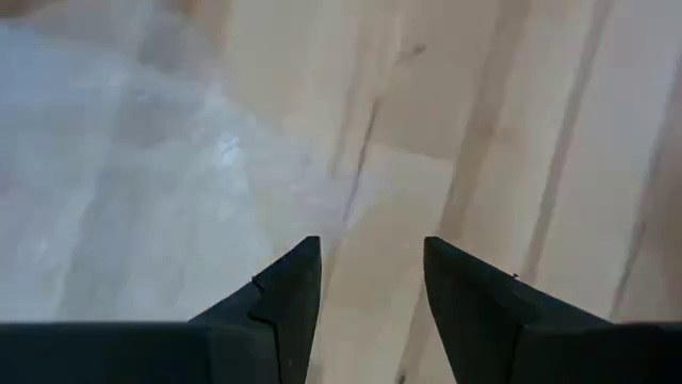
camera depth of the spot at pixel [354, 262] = 17.8 centimeters.
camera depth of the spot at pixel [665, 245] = 16.7 centimeters.
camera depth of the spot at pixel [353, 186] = 18.0 centimeters.
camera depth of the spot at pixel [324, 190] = 18.1 centimeters.
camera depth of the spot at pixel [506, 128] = 17.6 centimeters.
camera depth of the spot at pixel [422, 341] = 17.3 centimeters.
